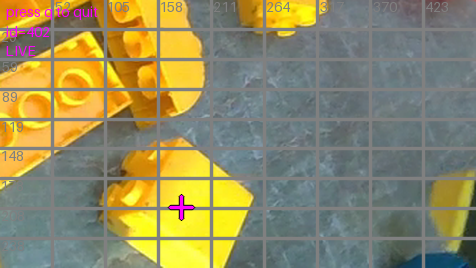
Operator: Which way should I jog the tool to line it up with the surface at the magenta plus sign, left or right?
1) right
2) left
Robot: 2) left
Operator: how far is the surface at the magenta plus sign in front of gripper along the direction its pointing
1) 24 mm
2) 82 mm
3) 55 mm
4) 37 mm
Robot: 2) 82 mm
